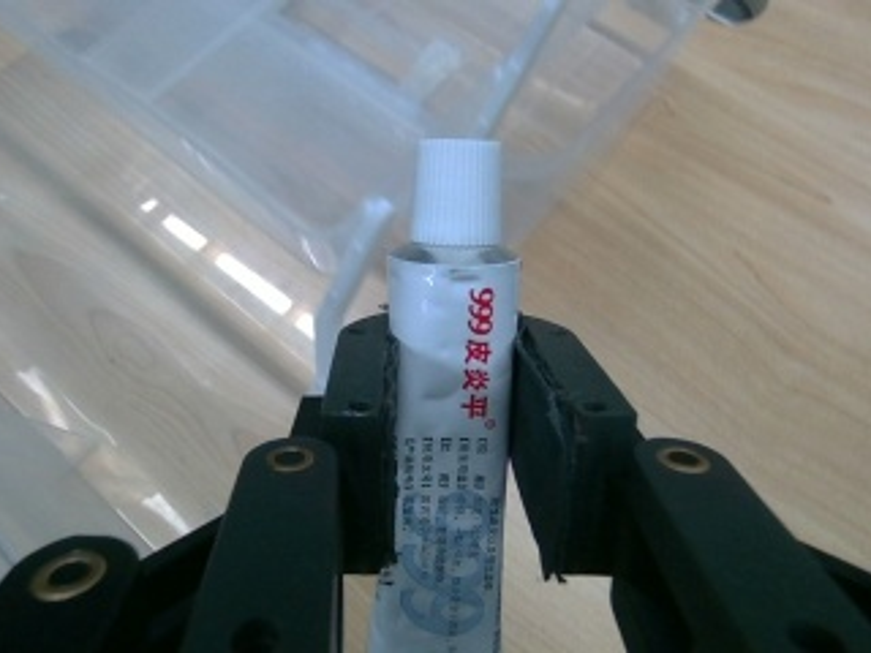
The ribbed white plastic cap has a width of 0.014m.
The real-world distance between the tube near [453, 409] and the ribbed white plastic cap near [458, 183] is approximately 0.036m.
